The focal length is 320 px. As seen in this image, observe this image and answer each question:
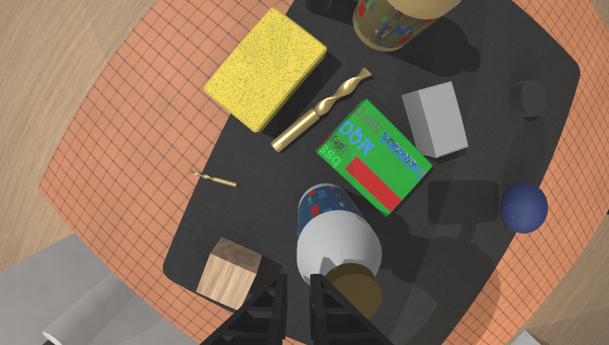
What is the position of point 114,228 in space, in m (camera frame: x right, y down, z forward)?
(-0.223, 0.066, 0.321)

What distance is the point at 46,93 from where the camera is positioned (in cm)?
111.4

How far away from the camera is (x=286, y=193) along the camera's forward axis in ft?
1.035

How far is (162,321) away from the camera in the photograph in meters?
0.567

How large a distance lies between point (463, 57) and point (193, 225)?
34.2 centimetres

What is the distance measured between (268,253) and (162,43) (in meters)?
0.250

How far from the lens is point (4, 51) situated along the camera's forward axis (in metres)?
1.069

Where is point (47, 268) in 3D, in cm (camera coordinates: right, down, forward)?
(-47.0, 17.5, 42.3)

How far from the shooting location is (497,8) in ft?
0.946

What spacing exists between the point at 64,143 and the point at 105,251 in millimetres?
142

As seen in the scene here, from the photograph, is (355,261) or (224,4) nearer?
(355,261)

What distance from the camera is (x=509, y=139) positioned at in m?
0.310

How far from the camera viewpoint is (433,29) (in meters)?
0.293

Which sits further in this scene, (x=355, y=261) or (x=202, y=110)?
(x=202, y=110)

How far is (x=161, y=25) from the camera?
0.951 feet

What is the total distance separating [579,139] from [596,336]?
2.402 m
